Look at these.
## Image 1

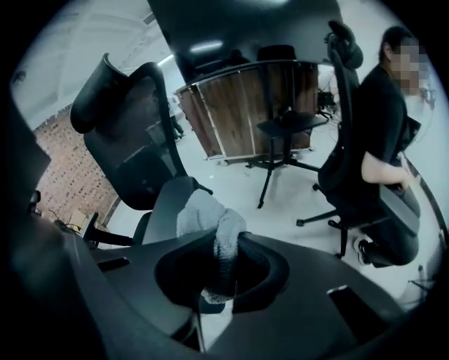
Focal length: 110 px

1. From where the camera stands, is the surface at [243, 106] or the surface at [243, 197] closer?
surface at [243, 106]
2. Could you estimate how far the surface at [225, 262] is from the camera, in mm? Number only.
85
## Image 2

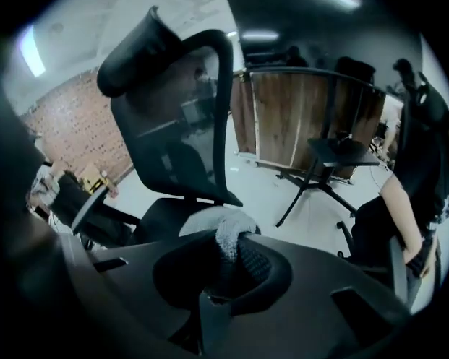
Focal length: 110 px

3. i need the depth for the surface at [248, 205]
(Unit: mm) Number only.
1041
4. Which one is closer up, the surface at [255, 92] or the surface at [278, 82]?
surface at [278, 82]
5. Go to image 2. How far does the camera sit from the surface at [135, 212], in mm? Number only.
1326
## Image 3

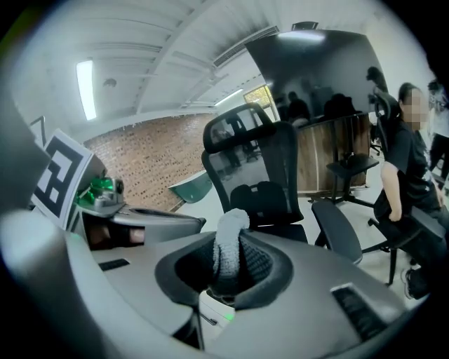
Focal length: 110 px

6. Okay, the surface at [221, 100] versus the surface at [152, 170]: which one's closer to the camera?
surface at [152, 170]
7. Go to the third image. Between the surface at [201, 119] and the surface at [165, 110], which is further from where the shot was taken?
surface at [201, 119]
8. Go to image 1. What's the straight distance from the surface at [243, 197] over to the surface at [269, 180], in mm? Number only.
343
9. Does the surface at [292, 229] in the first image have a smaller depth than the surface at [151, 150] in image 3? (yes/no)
Yes
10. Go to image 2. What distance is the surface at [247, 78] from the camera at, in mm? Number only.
693
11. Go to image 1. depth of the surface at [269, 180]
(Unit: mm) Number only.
1093
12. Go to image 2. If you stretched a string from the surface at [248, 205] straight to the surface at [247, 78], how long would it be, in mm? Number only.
1139
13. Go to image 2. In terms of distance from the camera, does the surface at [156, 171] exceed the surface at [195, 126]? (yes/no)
Yes
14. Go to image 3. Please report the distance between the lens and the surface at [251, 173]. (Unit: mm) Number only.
519
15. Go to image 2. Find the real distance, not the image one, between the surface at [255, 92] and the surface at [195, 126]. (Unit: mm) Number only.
828
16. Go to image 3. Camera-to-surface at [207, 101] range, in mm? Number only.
3312
